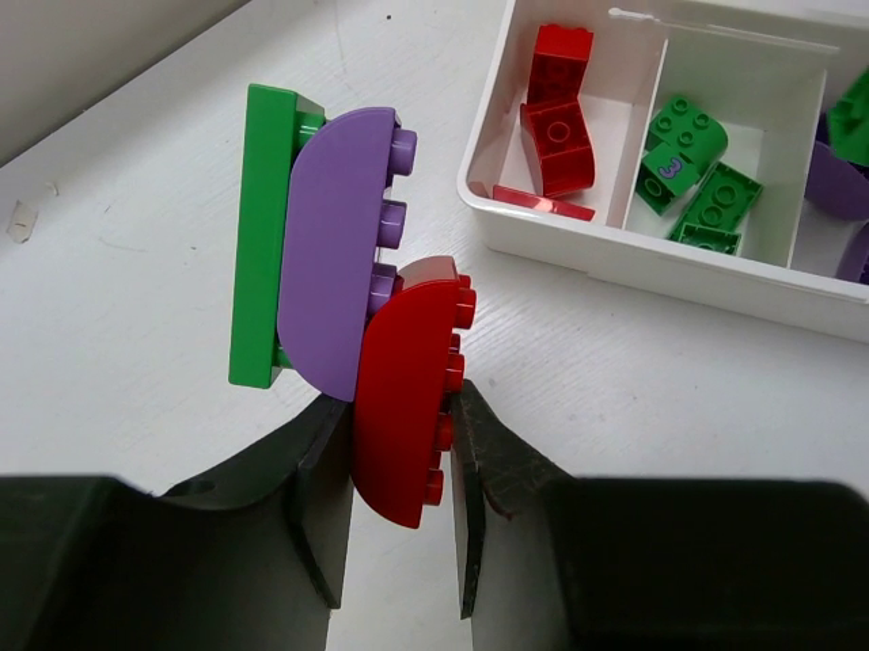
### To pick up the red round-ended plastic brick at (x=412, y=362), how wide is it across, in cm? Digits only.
1.9

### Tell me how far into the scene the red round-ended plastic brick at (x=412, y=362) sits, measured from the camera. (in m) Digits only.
0.119

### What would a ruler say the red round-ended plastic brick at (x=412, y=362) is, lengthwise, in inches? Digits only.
2.5

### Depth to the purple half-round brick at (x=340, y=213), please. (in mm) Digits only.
109

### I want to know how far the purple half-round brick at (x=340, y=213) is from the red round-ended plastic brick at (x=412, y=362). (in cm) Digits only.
3.6

